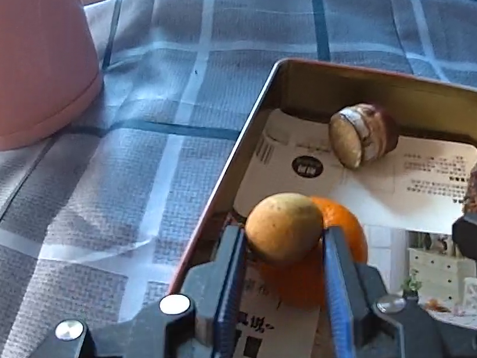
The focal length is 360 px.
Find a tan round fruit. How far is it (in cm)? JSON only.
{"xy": [285, 225], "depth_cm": 11.1}
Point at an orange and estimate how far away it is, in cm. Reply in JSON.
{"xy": [298, 283], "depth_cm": 13.1}
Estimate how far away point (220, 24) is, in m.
0.306
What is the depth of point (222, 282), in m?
0.087
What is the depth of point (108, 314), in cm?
13.4
